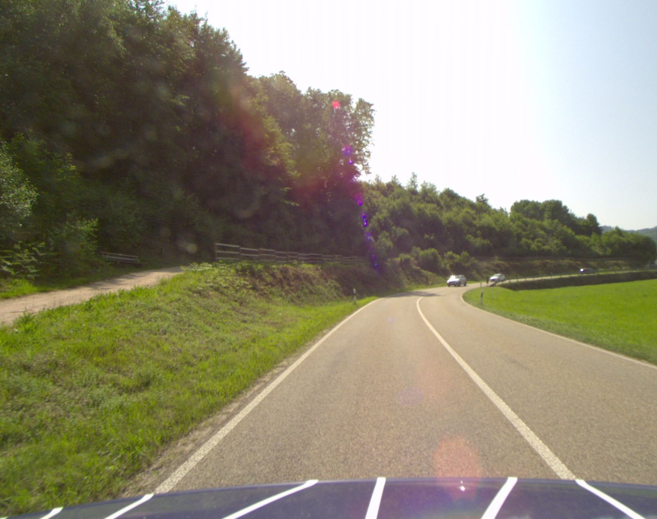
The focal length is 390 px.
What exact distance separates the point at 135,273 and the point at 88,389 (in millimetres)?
12199

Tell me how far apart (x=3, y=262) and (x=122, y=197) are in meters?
12.6

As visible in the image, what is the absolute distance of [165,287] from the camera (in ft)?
42.5

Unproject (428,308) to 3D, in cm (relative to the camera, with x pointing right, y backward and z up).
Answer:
(556, -2027, -264)

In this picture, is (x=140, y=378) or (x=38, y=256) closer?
(x=140, y=378)

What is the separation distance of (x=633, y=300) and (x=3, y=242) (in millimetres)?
41064

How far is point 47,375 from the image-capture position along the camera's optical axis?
17.1 feet

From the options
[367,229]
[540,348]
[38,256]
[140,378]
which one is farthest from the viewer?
[367,229]

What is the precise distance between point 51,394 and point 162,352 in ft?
7.65

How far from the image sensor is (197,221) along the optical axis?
78.5ft

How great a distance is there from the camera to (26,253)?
1288 cm

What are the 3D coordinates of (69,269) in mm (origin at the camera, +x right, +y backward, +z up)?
(-7855, -13332, -366)

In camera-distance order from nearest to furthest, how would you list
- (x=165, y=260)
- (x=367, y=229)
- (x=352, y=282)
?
(x=165, y=260)
(x=352, y=282)
(x=367, y=229)

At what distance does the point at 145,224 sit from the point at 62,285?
31.5 ft

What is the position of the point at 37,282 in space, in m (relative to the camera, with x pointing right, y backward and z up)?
(-7.73, -11.76, -0.67)

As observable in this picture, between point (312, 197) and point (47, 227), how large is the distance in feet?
142

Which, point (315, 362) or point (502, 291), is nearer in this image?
point (315, 362)

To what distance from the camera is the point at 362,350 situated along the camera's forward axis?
9170 mm

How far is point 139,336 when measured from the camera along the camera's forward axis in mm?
7601

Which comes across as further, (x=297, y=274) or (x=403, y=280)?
(x=403, y=280)

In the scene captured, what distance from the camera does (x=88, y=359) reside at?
19.8 feet

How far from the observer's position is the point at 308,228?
168ft

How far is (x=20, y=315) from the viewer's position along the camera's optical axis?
28.2ft
